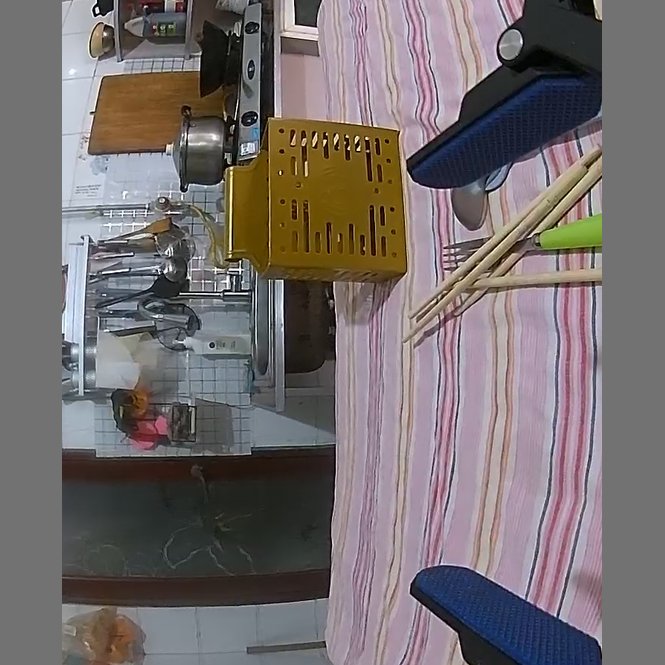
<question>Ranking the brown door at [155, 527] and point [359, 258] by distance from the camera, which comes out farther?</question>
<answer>The brown door at [155, 527].</answer>
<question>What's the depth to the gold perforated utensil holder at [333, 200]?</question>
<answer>16.4in.</answer>
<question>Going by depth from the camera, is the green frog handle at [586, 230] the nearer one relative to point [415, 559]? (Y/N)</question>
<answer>Y.</answer>
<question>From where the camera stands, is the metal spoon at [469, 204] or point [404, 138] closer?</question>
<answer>The metal spoon at [469, 204].</answer>
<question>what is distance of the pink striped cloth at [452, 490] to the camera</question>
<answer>12.9in.</answer>
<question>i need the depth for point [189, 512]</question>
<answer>63.6in.</answer>
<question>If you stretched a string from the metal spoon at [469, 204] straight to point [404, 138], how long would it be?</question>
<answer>5.5in.</answer>
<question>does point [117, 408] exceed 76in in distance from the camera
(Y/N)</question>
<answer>N.</answer>
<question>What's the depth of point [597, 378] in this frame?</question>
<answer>8.0in.</answer>
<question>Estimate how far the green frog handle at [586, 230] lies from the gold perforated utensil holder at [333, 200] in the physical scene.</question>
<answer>10.1in.</answer>
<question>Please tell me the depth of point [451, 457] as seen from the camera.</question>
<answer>13.2in.</answer>
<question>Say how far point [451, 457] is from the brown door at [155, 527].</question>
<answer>63.0in.</answer>
